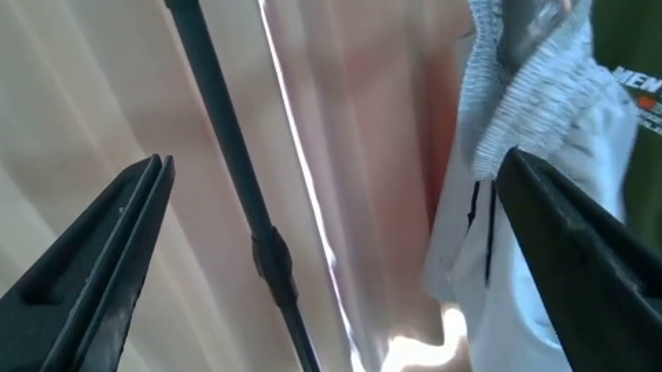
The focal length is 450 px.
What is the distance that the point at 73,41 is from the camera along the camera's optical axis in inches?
19.03

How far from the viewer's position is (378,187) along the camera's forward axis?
0.777m

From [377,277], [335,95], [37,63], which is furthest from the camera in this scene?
[377,277]

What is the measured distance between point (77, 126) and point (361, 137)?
1.318 ft

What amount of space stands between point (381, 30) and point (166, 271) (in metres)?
0.491

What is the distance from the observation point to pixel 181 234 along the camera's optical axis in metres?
0.680

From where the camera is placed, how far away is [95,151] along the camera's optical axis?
562 millimetres

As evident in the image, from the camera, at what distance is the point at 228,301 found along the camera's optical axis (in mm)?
790

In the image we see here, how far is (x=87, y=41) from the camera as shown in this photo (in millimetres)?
489

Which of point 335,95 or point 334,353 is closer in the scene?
point 335,95

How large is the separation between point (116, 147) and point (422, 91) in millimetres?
453

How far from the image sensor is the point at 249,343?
34.25 inches

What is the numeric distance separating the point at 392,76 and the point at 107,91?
39.0 cm

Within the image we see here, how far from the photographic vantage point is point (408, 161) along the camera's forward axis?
76.9 cm

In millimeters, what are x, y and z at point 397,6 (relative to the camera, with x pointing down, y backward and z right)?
(-246, -616, 89)

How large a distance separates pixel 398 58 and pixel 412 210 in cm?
29.8

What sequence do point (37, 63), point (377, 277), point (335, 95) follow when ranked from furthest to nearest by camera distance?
point (377, 277) → point (335, 95) → point (37, 63)

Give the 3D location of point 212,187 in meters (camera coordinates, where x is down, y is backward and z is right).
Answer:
(0.001, -0.654, -0.178)

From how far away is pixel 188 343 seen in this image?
2.671 ft

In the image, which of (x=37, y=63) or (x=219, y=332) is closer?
(x=37, y=63)

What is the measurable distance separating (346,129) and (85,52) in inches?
14.51

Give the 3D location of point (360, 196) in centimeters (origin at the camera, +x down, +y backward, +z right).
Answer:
(1.8, -77.3, 4.8)

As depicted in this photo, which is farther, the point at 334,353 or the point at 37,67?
the point at 334,353
